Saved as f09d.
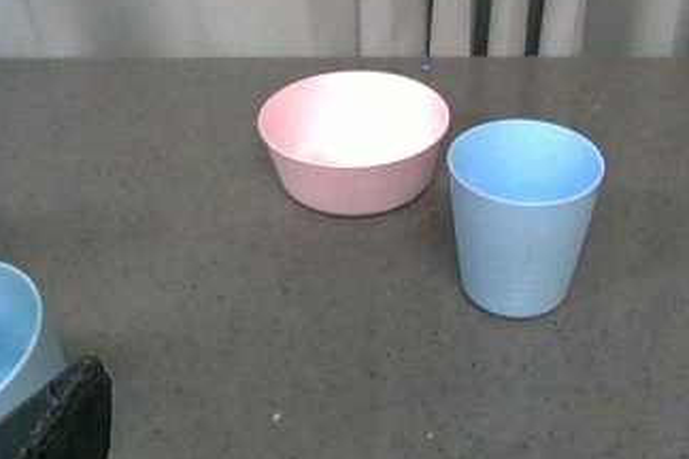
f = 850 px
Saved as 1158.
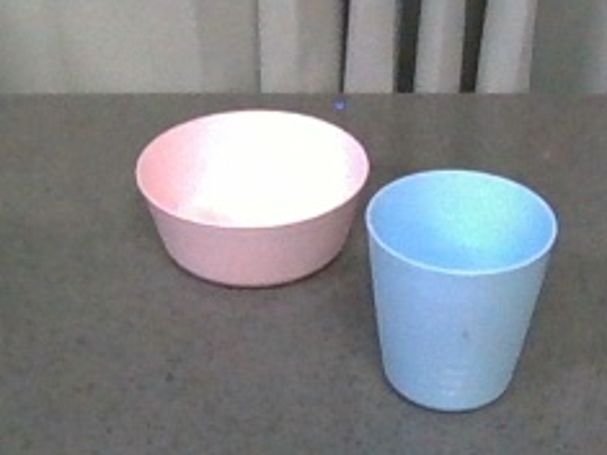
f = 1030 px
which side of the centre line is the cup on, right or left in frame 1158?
Right
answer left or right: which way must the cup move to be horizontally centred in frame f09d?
Left
